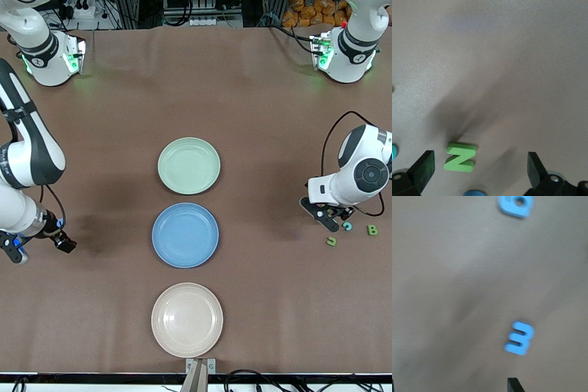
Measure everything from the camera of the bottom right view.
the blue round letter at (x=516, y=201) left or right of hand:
Right
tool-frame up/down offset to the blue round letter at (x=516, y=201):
Up by 0.171 m
